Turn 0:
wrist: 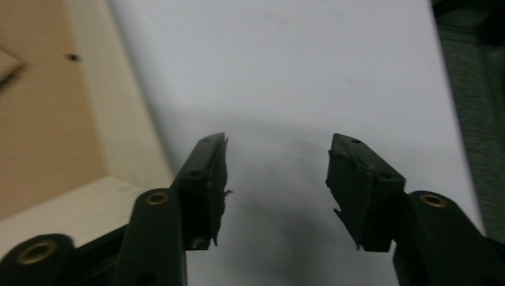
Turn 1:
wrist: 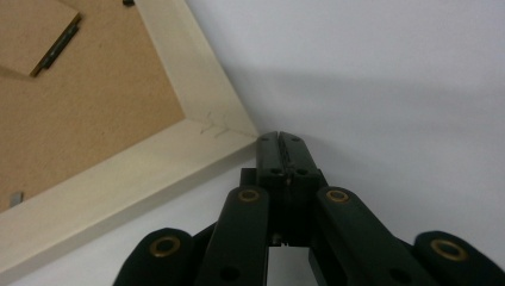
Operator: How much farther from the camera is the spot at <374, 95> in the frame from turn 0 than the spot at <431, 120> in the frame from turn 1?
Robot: 2.9 centimetres
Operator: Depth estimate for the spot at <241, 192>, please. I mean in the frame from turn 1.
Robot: 7.5 centimetres
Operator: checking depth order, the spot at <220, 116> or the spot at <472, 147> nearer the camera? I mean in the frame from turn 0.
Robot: The spot at <220, 116>
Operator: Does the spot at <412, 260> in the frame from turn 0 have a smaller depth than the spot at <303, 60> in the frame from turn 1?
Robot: Yes
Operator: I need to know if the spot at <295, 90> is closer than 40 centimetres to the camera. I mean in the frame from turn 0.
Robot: Yes
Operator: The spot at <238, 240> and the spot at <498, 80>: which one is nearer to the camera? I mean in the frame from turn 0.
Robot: The spot at <238, 240>
